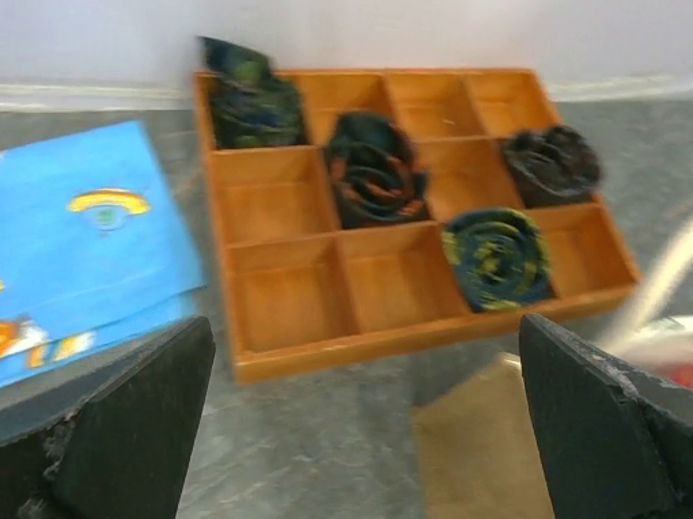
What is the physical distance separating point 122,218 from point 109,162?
53 mm

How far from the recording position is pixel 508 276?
0.426m

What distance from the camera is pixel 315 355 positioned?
366 mm

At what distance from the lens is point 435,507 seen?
356 millimetres

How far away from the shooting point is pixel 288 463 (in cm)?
36.7

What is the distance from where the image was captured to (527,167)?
1.587 feet

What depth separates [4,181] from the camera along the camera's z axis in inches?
16.13

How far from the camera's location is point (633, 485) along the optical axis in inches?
3.23

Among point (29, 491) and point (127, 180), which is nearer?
point (29, 491)

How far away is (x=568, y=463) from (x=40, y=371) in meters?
0.356

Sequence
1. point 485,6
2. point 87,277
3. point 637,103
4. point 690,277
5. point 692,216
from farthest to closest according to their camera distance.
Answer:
point 637,103 > point 692,216 > point 690,277 > point 485,6 > point 87,277

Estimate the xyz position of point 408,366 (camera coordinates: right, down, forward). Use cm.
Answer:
(4.9, 8.4, 41.6)

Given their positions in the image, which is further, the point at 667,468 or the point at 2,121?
the point at 2,121

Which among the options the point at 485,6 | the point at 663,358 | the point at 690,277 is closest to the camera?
the point at 663,358

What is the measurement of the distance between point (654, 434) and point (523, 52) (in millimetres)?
549

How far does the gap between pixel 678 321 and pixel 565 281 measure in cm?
18.6

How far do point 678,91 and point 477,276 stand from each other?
466 millimetres

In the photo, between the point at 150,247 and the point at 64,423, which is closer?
the point at 64,423

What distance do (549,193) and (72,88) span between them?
41.7 centimetres

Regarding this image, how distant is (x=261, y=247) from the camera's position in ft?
1.293

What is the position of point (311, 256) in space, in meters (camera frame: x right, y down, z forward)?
(-0.027, -0.003, 0.423)

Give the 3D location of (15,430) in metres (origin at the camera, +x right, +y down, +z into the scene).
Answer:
(-0.047, 0.024, 0.077)

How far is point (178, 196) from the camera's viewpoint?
44.5 centimetres
